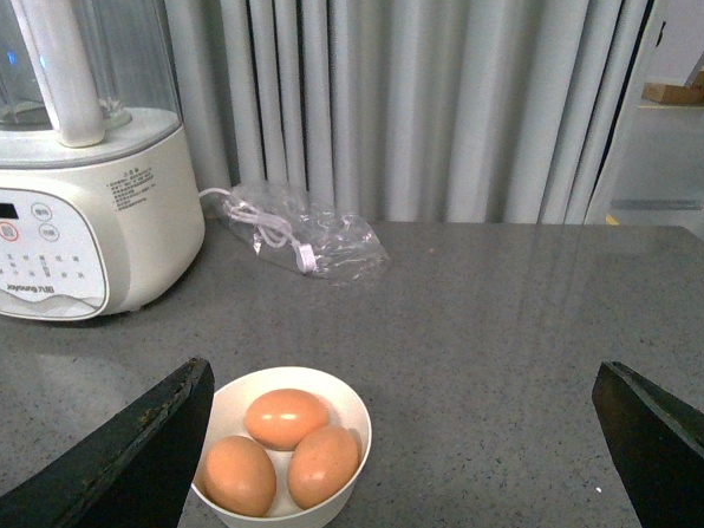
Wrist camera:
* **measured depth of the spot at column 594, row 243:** 62.1 centimeters
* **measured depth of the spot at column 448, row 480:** 31.9 centimeters
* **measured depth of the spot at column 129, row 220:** 42.4 centimeters
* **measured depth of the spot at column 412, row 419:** 36.6 centimeters
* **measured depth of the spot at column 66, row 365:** 42.1 centimeters
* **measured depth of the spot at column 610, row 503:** 30.3 centimeters
